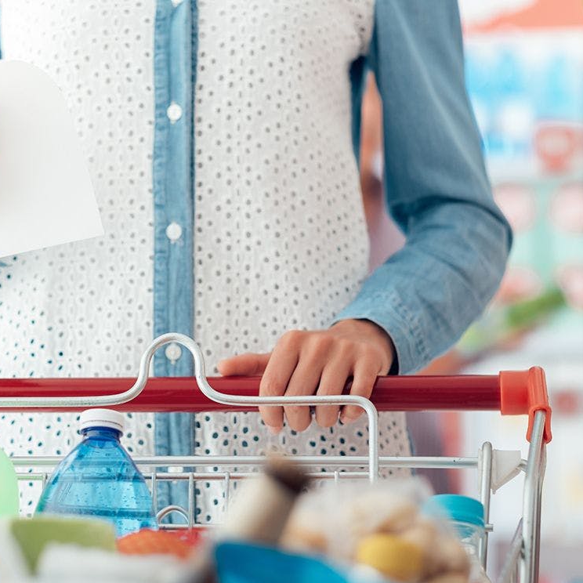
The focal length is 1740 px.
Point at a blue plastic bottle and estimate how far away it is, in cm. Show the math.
Position in the image: (100, 479)
Endpoints: (80, 415), (120, 537)
Size in the image = √((120 - 80)² + (537 - 415)²) = 128 px
Real size ≈ 8.0 cm
Distance = focal length × real size / size in the image = 1740 × 8.0 / 128 = 108.8 cm
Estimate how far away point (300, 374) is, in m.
1.181
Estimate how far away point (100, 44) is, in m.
1.437
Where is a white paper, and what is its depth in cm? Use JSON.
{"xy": [23, 156], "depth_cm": 124.9}
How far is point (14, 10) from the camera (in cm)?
148.9
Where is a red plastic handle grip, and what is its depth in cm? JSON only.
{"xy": [195, 401], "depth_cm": 120.4}
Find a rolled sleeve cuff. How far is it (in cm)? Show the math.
Position in the image: (393, 327)
Endpoints: (360, 295), (427, 363)
Size in the image = √((427 - 360)² + (363 - 295)²) = 95 px
Real size ≈ 7.2 cm
Distance = focal length × real size / size in the image = 1740 × 7.2 / 95 = 131.9 cm
